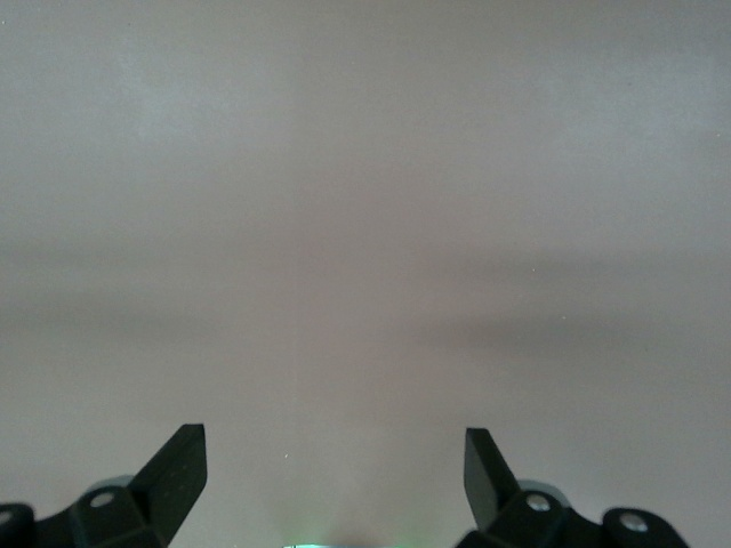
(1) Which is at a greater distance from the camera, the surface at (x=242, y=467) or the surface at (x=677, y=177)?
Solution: surface at (x=242, y=467)
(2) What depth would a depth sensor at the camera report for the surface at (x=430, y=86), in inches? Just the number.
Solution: 20.0
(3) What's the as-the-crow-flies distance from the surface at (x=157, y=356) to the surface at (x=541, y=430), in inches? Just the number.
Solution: 21.2
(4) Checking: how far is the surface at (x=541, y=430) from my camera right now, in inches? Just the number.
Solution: 24.4
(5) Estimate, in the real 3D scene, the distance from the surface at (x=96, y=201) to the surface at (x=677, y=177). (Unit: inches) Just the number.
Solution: 28.0
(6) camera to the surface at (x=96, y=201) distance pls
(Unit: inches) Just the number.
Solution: 21.0
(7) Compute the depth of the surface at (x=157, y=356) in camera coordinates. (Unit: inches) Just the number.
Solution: 22.9
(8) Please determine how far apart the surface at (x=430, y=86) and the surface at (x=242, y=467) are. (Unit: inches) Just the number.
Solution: 22.2
